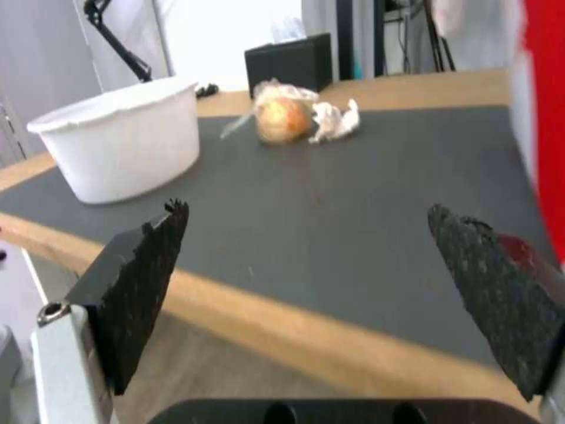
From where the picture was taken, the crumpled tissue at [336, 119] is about 42.4 centimetres away.
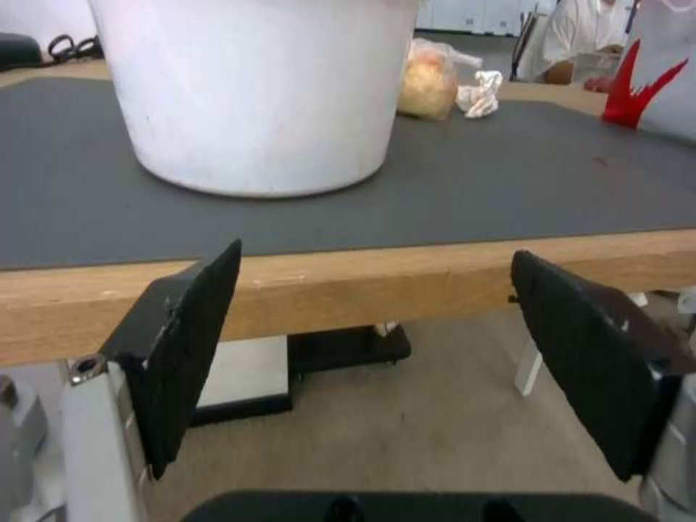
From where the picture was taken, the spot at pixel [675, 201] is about 27.0 centimetres away.
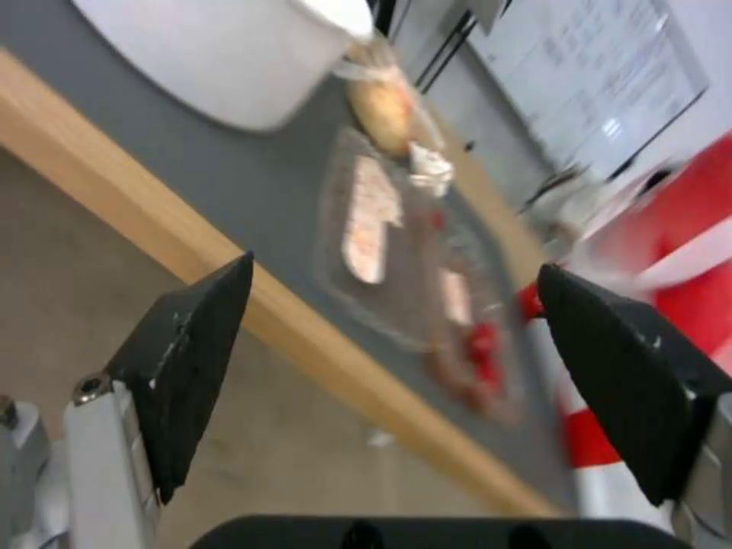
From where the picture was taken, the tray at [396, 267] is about 33.9 centimetres away.
